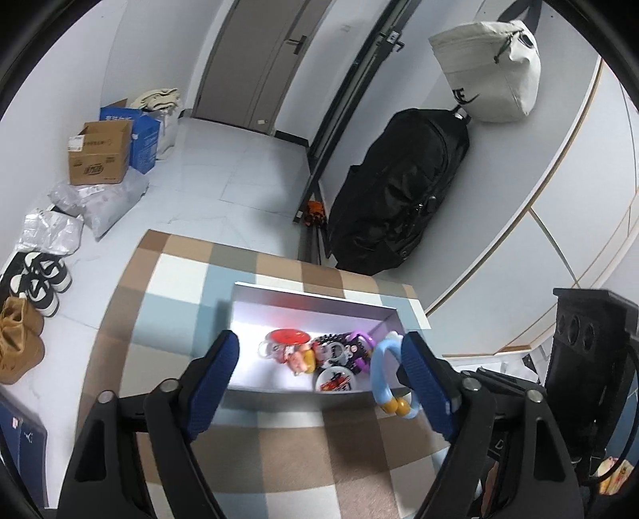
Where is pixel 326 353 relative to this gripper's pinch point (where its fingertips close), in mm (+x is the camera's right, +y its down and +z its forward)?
(8, 50, 116)

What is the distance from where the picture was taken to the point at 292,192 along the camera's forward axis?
144.7 centimetres

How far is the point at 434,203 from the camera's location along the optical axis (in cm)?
47.6

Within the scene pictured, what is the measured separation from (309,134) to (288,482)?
256.2cm

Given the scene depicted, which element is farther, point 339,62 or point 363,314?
point 339,62

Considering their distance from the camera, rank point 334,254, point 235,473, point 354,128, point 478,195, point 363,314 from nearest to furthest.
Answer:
point 235,473, point 363,314, point 478,195, point 334,254, point 354,128

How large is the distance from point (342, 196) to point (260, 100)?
194.6cm

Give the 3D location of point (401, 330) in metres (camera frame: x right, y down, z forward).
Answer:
(0.091, 0.064, 0.256)

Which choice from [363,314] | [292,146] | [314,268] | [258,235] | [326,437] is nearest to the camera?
[326,437]

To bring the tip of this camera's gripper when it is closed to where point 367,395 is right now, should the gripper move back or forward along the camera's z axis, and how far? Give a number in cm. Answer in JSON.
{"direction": "forward", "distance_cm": 6.1}

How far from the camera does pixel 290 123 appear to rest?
2080 millimetres

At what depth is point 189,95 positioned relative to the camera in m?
1.64

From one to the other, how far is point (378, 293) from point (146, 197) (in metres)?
1.09

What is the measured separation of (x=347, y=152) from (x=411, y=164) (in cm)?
81.0

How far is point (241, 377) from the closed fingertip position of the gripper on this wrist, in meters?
0.12

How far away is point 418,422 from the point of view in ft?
0.78

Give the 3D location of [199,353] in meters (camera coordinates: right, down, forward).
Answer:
(-0.114, 0.078, 0.207)

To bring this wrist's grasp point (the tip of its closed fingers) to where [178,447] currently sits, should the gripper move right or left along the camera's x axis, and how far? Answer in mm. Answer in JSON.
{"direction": "left", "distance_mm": 36}

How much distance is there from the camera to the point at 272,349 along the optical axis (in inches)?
9.16

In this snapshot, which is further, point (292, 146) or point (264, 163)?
point (292, 146)

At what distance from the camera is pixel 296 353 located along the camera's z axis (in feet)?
0.76

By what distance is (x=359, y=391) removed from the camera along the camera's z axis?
0.18 metres

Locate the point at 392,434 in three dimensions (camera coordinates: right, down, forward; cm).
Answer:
(8.1, 17.8, 21.9)

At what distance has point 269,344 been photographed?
24.0cm

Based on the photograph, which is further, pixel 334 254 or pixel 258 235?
pixel 258 235

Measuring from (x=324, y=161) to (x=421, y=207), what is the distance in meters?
0.66

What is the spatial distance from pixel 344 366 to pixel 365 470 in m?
0.12
